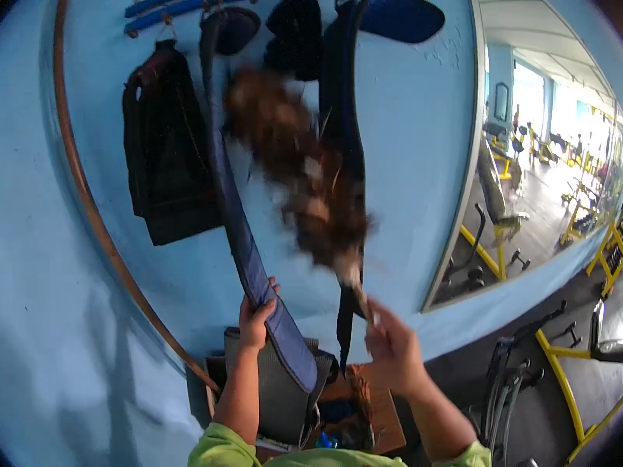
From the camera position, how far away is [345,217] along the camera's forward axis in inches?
11.01

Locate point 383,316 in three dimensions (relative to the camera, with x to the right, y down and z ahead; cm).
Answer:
(8.9, 10.1, 27.4)

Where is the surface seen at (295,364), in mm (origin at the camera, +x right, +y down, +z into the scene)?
(-33, 284, 466)

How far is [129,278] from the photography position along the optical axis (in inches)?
17.38

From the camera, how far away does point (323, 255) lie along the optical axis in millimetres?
282

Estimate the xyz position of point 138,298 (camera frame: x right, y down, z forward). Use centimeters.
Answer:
(-42.5, 16.1, 46.3)

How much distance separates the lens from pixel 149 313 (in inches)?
19.13

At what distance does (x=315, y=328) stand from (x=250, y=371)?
0.404 meters

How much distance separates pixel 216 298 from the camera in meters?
0.630

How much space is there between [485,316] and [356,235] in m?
1.458

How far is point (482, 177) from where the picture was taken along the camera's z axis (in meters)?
1.656

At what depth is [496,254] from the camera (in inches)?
64.59

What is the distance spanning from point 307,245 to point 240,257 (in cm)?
11.5

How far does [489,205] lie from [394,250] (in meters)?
1.696

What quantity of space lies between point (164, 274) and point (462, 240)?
2.174m

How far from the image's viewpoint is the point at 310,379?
0.505 metres

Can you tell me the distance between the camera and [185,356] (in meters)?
0.600
